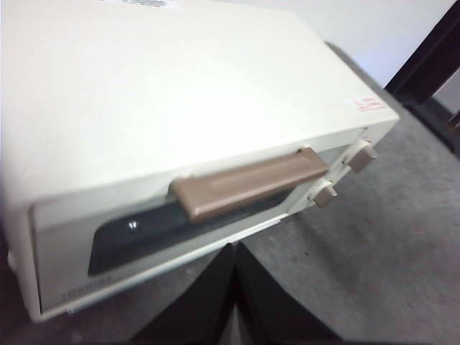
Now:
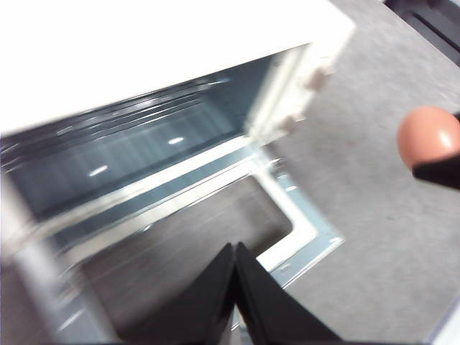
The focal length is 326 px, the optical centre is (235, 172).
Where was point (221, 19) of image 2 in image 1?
[293, 97]
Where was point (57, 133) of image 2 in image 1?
hidden
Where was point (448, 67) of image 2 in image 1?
[451, 160]
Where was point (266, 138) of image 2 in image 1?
[297, 207]
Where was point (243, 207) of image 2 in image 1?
hidden
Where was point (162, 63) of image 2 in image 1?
[249, 131]
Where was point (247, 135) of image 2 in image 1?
[281, 202]
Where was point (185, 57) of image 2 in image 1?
[267, 128]
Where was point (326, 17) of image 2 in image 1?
[379, 107]
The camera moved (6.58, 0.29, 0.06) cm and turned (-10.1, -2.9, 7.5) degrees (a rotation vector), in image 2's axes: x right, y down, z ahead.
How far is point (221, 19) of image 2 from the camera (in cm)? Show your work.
In image 1: (293, 97)
Lens distortion: small
With the camera's turn undone = (293, 97) rotated by (10.1, 2.9, -7.5) degrees = (299, 23)
Shift in x = 299 - 221 = 78 px
Pixels from centre = 299 - 235 = 64 px
Depth = (focal length * move right - pixels from centre * move ahead) / shift = (326 * 6.58 - 64 * 0.06) / 78 = (2145.08 - 3.84) / 78 = 2141.24 / 78 = 27.5 cm
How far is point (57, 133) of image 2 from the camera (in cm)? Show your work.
In image 1: hidden, so can't triangulate
Depth by eye ≈ 38.5 cm
